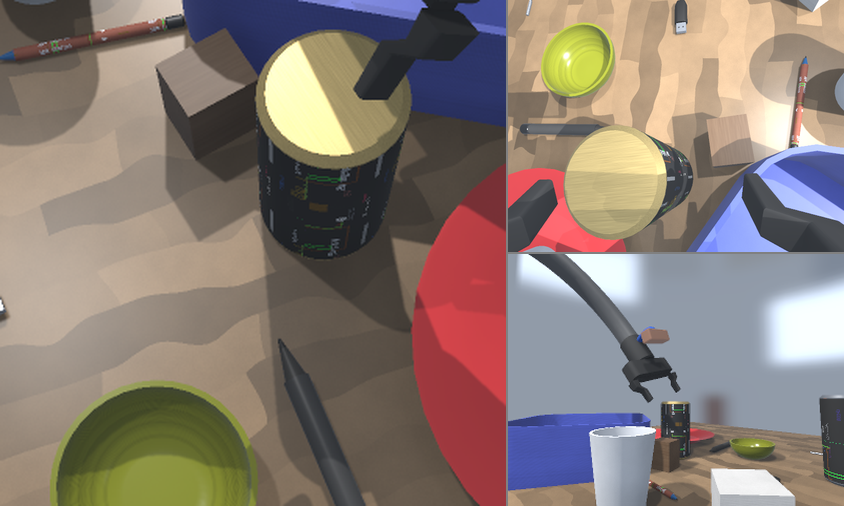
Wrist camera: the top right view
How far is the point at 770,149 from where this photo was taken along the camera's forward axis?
22.9 cm

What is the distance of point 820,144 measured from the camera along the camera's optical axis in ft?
0.72

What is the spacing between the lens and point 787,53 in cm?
24.5

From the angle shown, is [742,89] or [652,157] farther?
[742,89]

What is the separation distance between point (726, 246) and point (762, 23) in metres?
0.24

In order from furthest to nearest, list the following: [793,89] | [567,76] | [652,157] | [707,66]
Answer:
[567,76] → [707,66] → [793,89] → [652,157]

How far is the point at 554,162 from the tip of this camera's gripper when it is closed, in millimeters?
218

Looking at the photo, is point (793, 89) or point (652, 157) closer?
point (652, 157)

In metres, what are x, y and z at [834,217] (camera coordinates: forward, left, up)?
(0.203, -0.144, -0.083)

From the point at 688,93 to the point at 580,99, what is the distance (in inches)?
5.57

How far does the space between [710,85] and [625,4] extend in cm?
16.8

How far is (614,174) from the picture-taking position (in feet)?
0.42

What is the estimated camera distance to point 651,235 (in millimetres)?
235

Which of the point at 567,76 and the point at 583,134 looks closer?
the point at 583,134

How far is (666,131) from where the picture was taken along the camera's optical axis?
0.26m

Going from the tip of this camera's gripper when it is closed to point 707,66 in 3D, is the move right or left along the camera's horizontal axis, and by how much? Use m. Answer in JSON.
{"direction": "right", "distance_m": 0.049}

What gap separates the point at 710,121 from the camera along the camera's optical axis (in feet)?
0.64

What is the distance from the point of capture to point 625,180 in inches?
4.98

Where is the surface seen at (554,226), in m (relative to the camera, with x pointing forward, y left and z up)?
(0.255, 0.138, -0.115)

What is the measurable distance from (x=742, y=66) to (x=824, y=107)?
9.4 centimetres

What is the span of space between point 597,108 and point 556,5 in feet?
0.60

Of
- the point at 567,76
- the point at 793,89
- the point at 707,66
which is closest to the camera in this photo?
the point at 793,89

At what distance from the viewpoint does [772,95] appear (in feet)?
0.79

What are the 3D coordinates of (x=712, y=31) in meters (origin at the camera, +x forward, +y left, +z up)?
(0.270, -0.045, 0.114)

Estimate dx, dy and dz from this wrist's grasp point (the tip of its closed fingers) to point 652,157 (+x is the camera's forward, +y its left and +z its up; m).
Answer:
(0.017, 0.001, 0.013)

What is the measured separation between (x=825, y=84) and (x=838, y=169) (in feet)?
0.33
